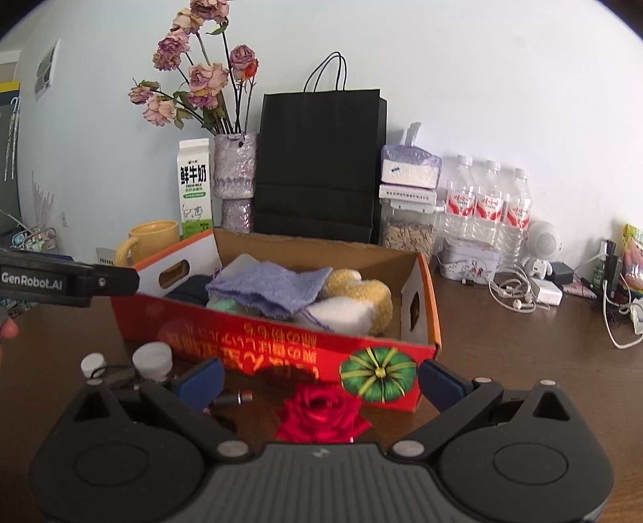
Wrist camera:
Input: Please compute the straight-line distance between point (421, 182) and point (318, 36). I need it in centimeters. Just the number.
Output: 44.3
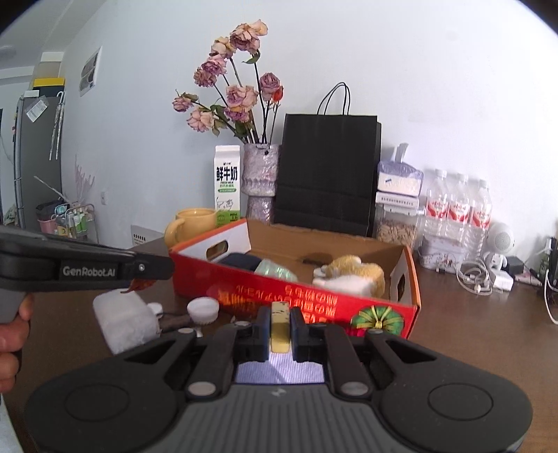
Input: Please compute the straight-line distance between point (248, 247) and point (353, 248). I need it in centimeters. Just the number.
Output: 21.6
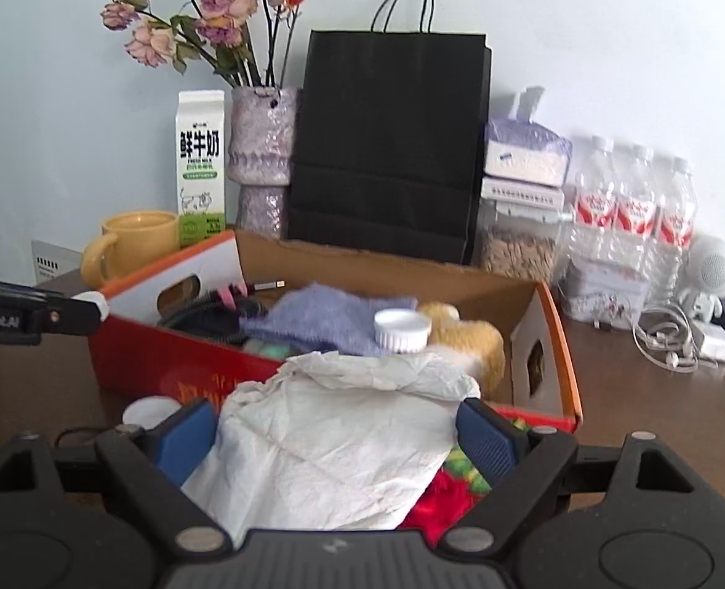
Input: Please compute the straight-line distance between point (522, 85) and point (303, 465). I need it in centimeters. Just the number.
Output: 62.3
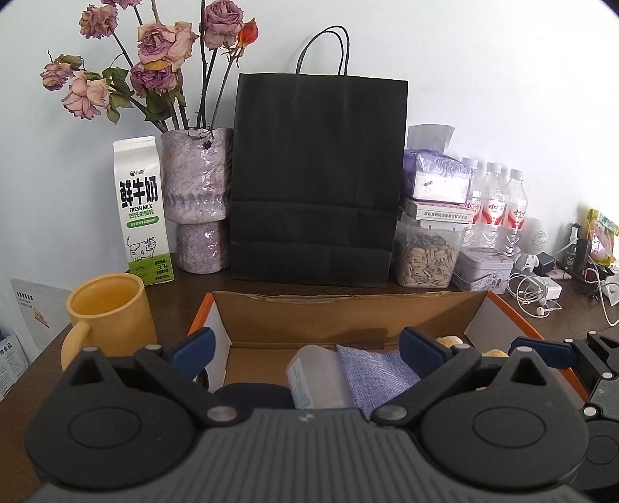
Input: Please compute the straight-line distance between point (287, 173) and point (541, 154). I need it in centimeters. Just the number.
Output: 57.3
